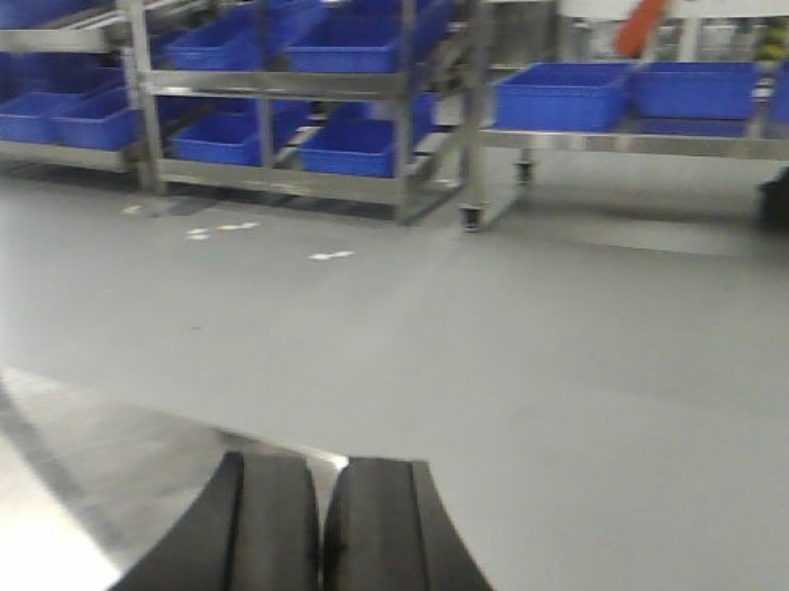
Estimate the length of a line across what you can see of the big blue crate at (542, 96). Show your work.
Physical size: about 45.4 cm
Opposite edges: (496, 96), (625, 96)
Apparent size = 625 - 496 = 129 px
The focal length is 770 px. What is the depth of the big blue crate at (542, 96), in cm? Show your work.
Distance from the camera = focal length * physical size / apparent size = 770 * 45.4 / 129 = 271.0 cm
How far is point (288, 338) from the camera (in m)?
2.253
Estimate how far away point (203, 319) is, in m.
2.412
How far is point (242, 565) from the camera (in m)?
0.092
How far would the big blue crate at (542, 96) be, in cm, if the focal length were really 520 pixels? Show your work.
Distance from the camera = focal length * physical size / apparent size = 520 * 45.4 / 129 = 183.0 cm
